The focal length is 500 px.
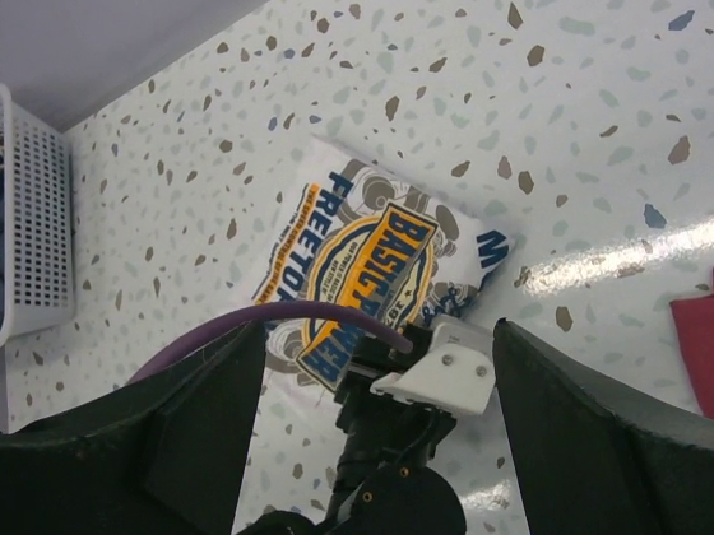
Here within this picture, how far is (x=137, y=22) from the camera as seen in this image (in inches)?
25.01

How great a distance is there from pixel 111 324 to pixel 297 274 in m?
0.324

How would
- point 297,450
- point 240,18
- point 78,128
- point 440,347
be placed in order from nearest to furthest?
point 440,347, point 297,450, point 240,18, point 78,128

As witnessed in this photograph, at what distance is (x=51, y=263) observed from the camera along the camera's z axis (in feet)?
2.233

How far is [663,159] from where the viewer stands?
0.371m

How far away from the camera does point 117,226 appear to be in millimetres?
688

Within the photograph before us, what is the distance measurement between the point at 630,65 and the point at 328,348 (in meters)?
0.352

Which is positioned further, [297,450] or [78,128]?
[78,128]

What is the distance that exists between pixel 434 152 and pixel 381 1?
0.584 feet

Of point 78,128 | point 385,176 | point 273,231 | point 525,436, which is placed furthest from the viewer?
point 78,128

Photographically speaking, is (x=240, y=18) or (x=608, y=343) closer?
(x=608, y=343)

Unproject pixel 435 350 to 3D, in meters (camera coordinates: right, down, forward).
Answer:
(0.043, 0.046, 0.275)

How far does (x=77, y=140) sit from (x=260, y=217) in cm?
38.4

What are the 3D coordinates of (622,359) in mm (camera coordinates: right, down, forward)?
(203, 71, 371)

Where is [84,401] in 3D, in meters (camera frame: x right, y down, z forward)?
(-0.366, 0.181, 0.686)

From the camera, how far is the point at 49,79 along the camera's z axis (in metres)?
0.710

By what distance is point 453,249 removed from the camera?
41.4 centimetres

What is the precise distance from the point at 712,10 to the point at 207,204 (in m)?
0.524

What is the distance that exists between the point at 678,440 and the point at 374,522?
190 millimetres

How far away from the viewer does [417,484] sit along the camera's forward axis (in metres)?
0.239

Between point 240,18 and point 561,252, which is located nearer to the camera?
point 561,252

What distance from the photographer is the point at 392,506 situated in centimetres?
23.1

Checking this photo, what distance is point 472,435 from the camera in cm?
42.3
